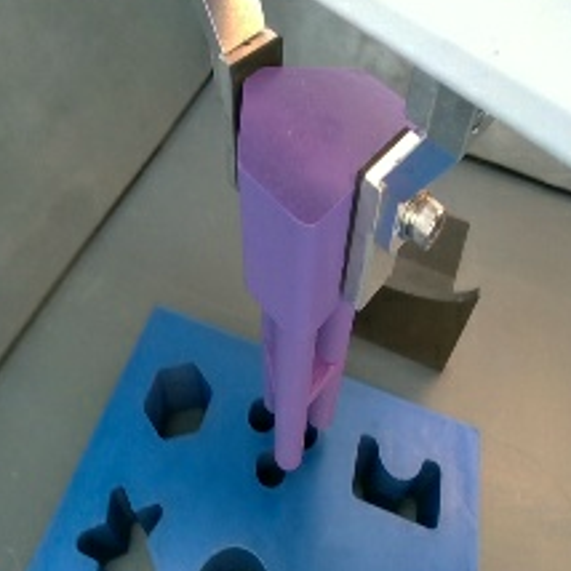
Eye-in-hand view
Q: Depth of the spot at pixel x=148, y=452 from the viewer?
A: About 244 millimetres.
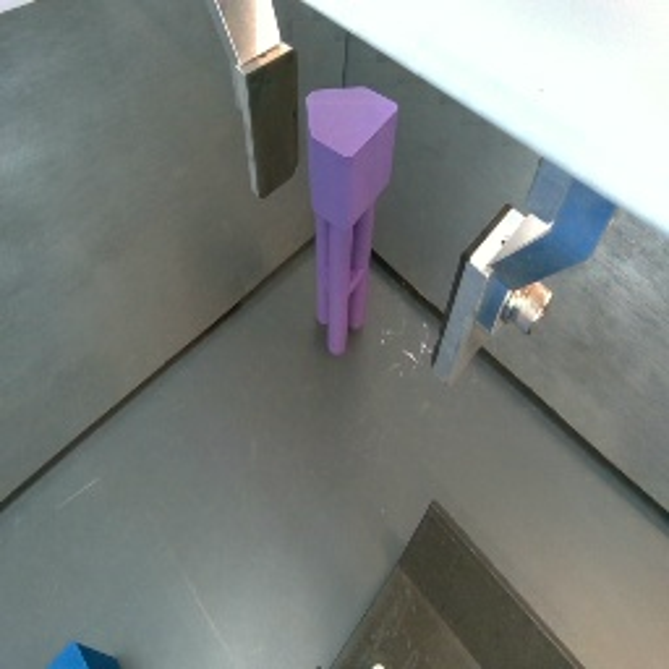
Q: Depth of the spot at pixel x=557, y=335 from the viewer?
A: About 305 millimetres.
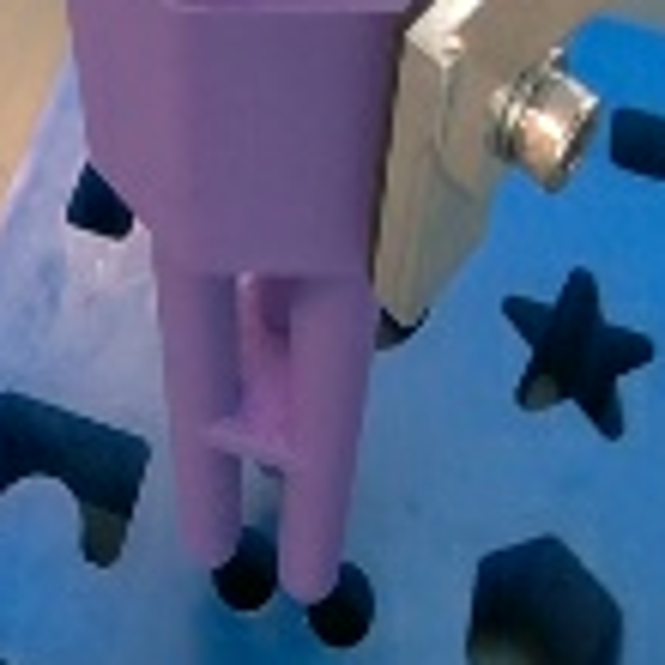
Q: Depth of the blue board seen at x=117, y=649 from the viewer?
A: About 247 millimetres.
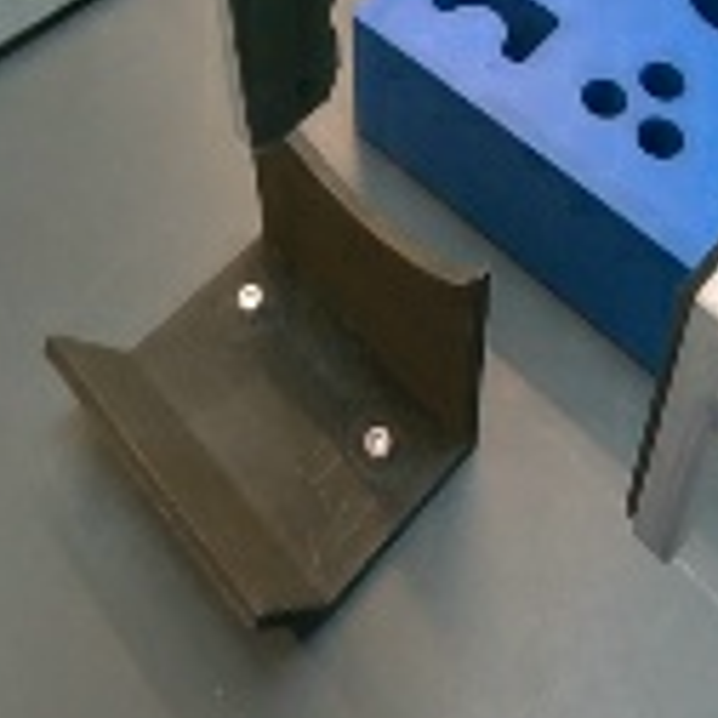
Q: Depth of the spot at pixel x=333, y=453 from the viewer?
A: About 333 millimetres.
